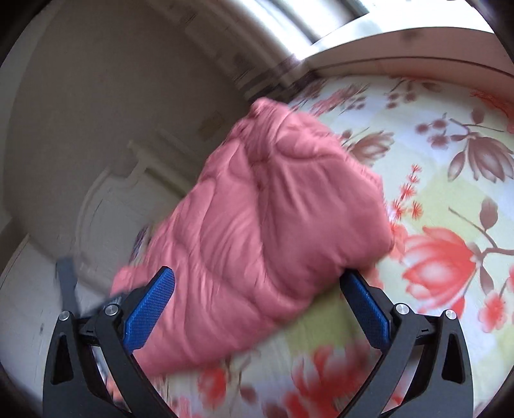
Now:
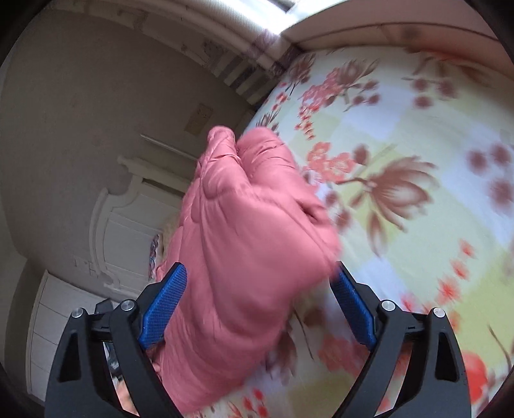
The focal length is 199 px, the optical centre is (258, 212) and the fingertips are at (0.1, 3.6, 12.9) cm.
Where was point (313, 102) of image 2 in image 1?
[319, 110]
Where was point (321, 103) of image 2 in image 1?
[324, 110]
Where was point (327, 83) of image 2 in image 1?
[331, 98]
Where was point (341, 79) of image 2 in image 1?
[342, 96]
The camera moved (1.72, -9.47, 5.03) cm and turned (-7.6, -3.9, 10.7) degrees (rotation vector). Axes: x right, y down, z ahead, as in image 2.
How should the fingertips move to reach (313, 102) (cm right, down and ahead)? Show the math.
Match in image 1: (319, 110)
Lens distortion: too large to triangulate
Estimated depth ≈ 21.8 cm
Right of the camera ≈ 7.0 cm
Down from the camera ≈ -13.9 cm
From the fingertips = (right, down, depth) - fingertips = (7.0, -13.9, 21.8) - (0.1, 3.6, 12.9) = (6.9, -17.5, 8.9) cm
Between the fingers? no
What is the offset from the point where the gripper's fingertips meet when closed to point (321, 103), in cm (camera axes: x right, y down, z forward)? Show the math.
Match in image 1: (324, 110)
Lens distortion: too large to triangulate
Estimated depth ≈ 20.4 cm
Right of the camera ≈ 7.6 cm
Down from the camera ≈ -13.1 cm
From the fingertips = (right, down, depth) - fingertips = (7.6, -13.1, 20.4) - (0.1, 3.6, 12.9) = (7.5, -16.7, 7.5) cm
Between the fingers? no
